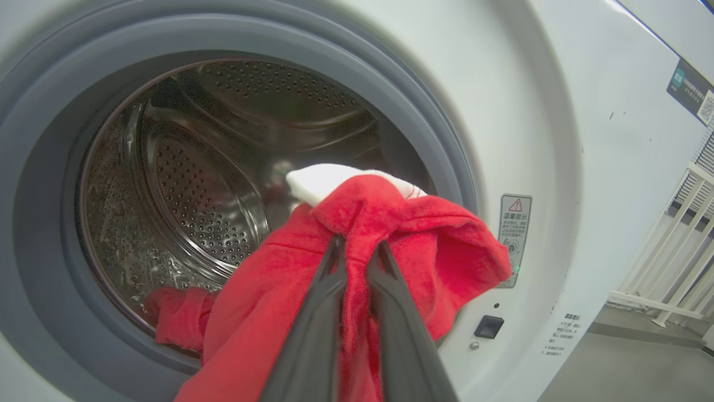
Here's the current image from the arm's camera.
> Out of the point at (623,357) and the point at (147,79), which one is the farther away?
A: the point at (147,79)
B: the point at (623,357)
B
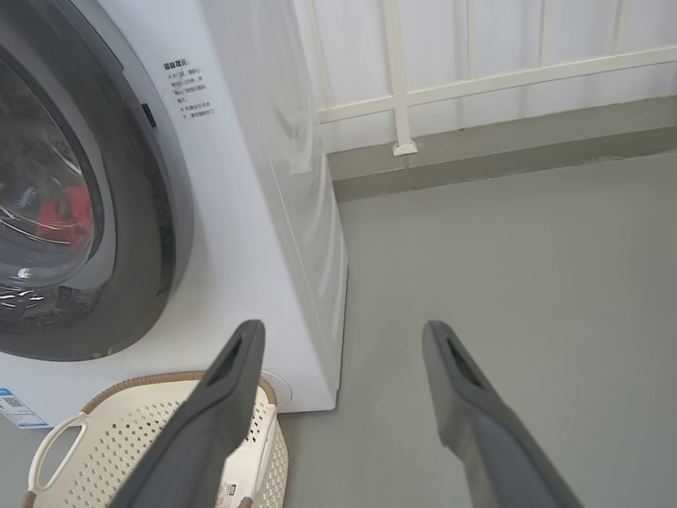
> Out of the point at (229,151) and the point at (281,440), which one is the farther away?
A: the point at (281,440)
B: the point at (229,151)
A
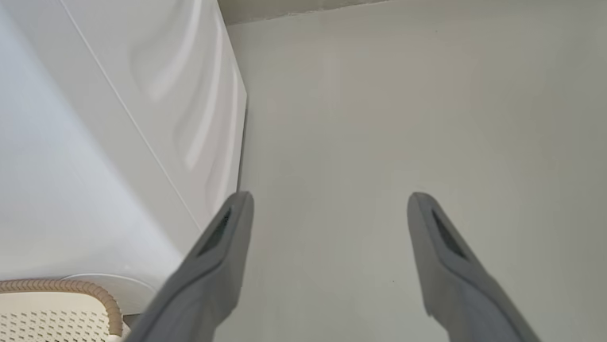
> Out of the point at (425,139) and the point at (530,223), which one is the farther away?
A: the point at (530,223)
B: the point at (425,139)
B
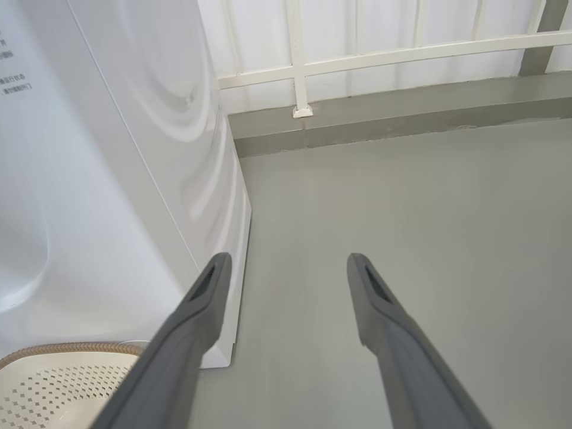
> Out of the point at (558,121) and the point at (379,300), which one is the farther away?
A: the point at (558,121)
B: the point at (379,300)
A
